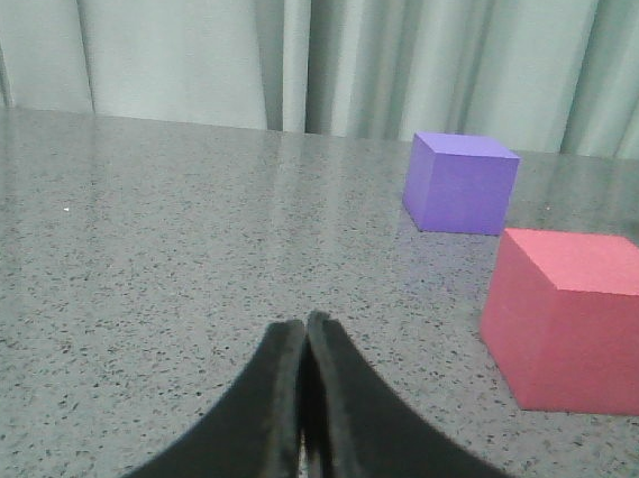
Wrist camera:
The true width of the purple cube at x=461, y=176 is 8.0 centimeters.
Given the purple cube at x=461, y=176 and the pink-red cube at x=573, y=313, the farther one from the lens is the purple cube.
